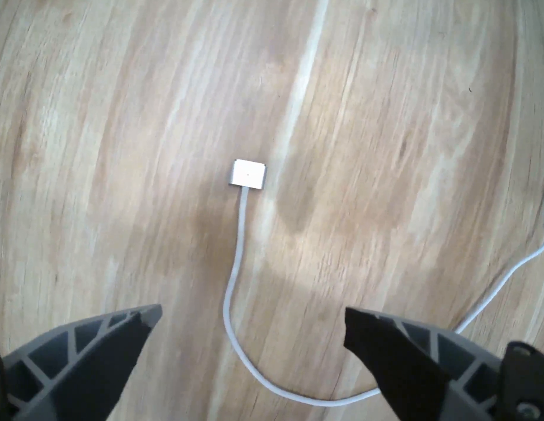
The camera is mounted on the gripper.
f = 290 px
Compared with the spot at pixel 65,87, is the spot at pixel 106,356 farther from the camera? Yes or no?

no

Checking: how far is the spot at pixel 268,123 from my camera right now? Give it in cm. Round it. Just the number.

16

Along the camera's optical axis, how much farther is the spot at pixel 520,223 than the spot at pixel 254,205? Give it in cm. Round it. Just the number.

5

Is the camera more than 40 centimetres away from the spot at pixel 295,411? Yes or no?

no

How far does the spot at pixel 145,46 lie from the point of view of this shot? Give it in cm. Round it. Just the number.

14

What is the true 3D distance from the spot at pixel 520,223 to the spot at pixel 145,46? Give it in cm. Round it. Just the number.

29

